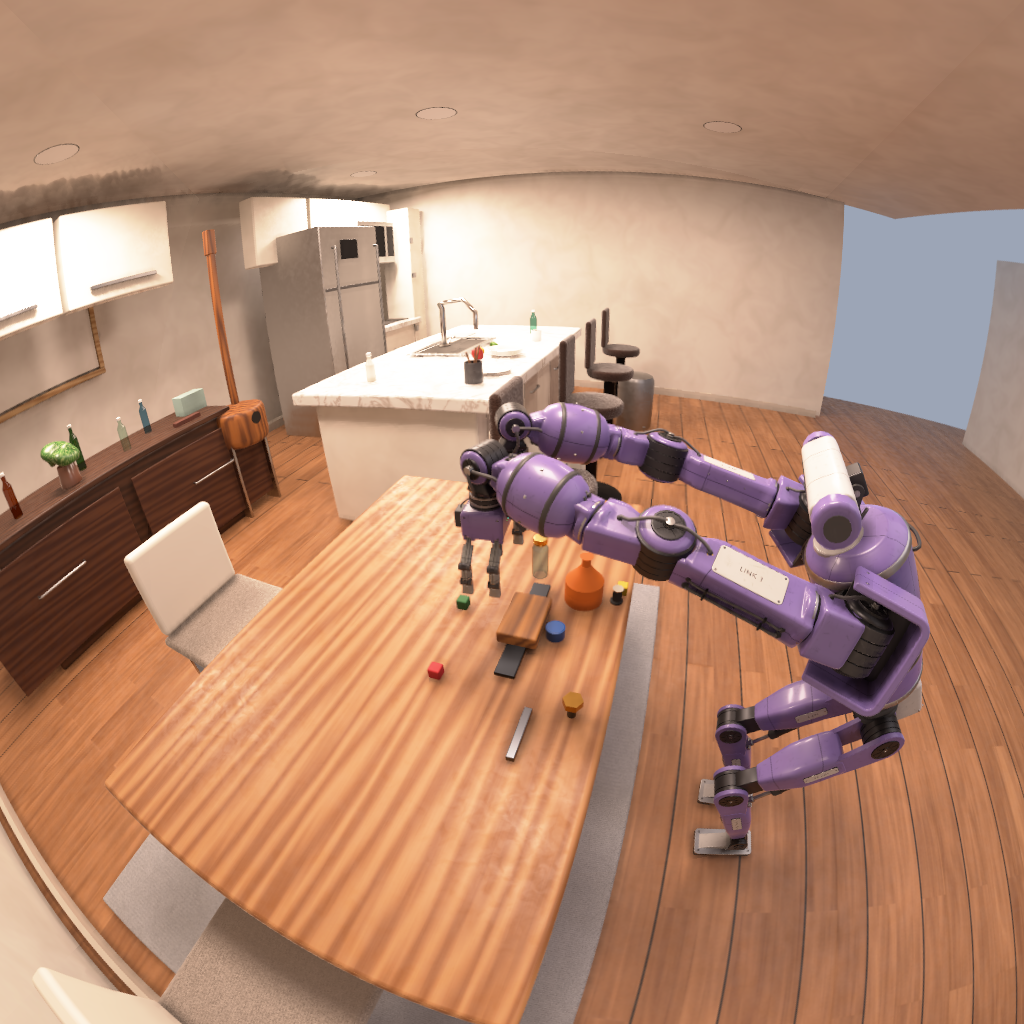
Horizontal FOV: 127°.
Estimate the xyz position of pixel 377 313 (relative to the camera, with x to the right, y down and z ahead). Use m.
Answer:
(-1.444, -2.131, 4.522)

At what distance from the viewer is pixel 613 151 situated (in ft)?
11.385

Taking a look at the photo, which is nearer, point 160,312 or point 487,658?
point 487,658

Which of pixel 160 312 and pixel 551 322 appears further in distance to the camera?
pixel 551 322

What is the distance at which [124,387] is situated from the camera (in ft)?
9.704

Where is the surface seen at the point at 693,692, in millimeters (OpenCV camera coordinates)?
(775, 770, 1772)

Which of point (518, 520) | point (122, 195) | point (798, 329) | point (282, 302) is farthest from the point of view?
point (798, 329)

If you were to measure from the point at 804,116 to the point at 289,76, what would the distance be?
3.003m

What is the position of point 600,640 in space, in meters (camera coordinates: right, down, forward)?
(0.217, 0.316, 1.094)

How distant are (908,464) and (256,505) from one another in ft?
21.135

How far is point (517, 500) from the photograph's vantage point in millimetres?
724

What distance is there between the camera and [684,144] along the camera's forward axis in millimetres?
2946

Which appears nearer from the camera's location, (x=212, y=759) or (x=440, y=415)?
(x=212, y=759)

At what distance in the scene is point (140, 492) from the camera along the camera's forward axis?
2.175 metres

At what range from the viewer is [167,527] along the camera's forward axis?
1406mm

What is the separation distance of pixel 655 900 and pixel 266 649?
138.6 centimetres

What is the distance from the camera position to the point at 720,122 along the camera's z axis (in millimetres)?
2237

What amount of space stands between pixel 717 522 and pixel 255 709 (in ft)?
9.394

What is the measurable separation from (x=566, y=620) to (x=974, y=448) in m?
7.158

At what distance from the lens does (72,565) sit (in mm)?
1733

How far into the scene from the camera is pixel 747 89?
5.236 ft

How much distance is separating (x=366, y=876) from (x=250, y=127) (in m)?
3.706

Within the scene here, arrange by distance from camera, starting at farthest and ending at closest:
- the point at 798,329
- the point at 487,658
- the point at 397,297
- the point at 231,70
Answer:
the point at 397,297 → the point at 798,329 → the point at 231,70 → the point at 487,658
